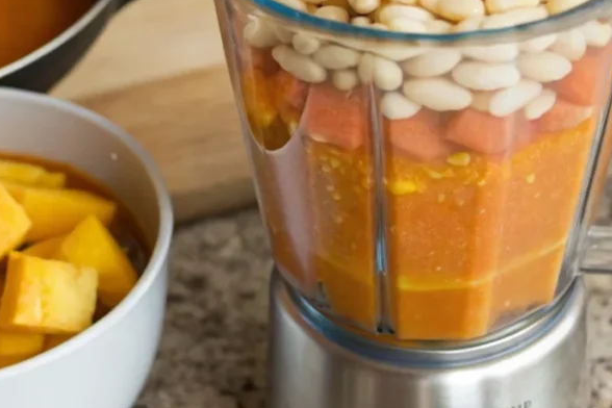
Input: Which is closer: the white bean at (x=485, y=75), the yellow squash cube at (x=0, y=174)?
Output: Going with the white bean.
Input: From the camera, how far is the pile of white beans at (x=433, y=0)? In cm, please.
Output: I'd estimate 46.6 centimeters.
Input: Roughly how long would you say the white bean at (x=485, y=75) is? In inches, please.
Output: It measures roughly 0.7 inches.
